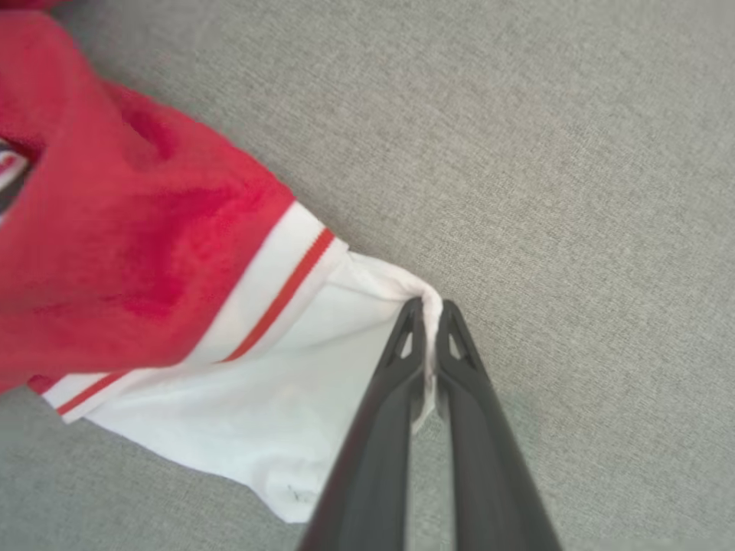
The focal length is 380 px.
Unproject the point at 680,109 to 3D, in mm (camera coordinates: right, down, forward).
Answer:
(150, -80, 161)

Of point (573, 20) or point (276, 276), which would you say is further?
point (573, 20)

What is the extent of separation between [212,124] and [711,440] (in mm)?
271

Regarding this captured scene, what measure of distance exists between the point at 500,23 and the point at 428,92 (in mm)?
47

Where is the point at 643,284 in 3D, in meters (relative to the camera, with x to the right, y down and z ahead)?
(0.128, 0.004, 0.160)

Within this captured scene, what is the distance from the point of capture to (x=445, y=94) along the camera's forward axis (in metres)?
0.156

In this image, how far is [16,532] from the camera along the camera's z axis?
0.164m

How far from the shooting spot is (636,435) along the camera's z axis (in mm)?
163

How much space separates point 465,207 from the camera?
156mm

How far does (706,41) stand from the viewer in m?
0.163

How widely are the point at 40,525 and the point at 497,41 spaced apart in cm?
28.0

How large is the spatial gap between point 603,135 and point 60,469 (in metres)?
0.269

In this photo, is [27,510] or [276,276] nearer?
[276,276]

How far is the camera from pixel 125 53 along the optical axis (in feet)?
0.499

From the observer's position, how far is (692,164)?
0.161 m

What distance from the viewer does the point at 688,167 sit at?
16.1 centimetres

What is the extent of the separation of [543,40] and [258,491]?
0.227 m

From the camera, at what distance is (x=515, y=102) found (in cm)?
15.7

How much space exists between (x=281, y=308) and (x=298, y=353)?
0.020m

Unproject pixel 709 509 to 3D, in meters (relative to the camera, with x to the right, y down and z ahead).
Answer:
(0.173, 0.120, 0.167)
